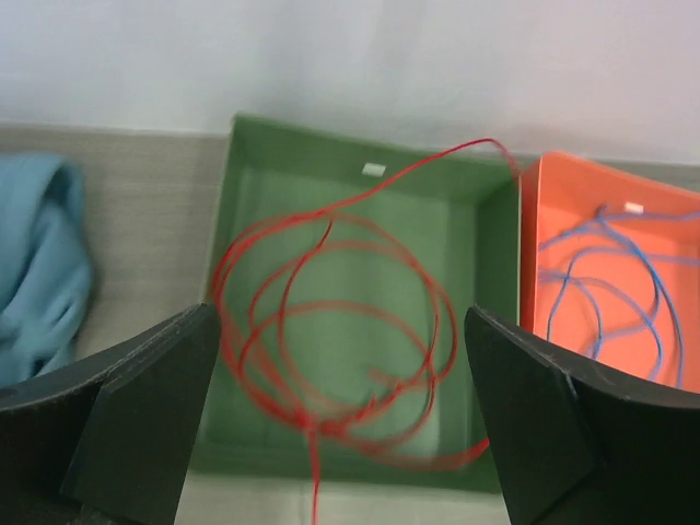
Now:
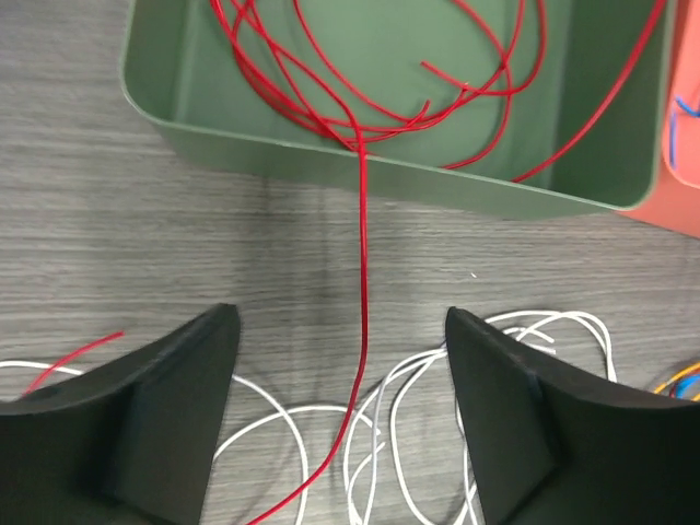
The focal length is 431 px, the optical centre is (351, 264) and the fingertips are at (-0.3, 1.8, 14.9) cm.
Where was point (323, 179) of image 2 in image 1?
[300, 474]
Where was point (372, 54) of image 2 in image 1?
[334, 364]
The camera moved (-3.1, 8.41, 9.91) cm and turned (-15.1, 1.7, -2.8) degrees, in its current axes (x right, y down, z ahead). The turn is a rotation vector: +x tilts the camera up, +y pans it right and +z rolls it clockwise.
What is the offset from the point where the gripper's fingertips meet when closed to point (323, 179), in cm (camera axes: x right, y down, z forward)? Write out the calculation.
In image 1: (300, 474)
Lens distortion: small
Corrected for the turn = (300, 474) rotated by (15.1, -1.7, 2.8) degrees = (285, 345)
Disparity in y = 345 - 179 = 166 px
Pixels from centre = 345 - 264 = 81 px
Depth = (focal length × move down - pixels from centre × move ahead) / disparity = (431 × 8.41 - 81 × 9.91) / 166 = (3624.71 - 802.71) / 166 = 2822 / 166 = 17.0 cm
Right of the camera = (x - centre x) × depth / focal length = (323 - 351) × 17.0 / 431 = -1.1 cm
Down from the camera = (y - centre y) × depth / focal length = (179 - 264) × 17.0 / 431 = -3.4 cm
Offset = (right, down, depth) - fingertips = (-1.1, -3.4, 17.0) - (-0.3, 1.8, 14.9) = (-0.8, -5.2, 2.1) cm
Between the fingers? no
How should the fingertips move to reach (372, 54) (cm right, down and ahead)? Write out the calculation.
In image 1: (334, 364)
Lens distortion: small
Corrected for the turn = (334, 364) rotated by (15.1, -1.7, 2.8) degrees = (320, 248)
Disparity in y = 248 - 54 = 194 px
Pixels from centre = 248 - 264 = -16 px
Depth = (focal length × move down - pixels from centre × move ahead) / disparity = (431 × 8.41 - (-16) × 9.91) / 194 = (3624.71 - (-158.56)) / 194 = 3783.27 / 194 = 19.5 cm
Right of the camera = (x - centre x) × depth / focal length = (372 - 351) × 19.5 / 431 = 1.0 cm
Down from the camera = (y - centre y) × depth / focal length = (54 - 264) × 19.5 / 431 = -9.5 cm
Offset = (right, down, depth) - fingertips = (1.0, -9.5, 19.5) - (-0.3, 1.8, 14.9) = (1.3, -11.3, 4.6) cm
Between the fingers? no
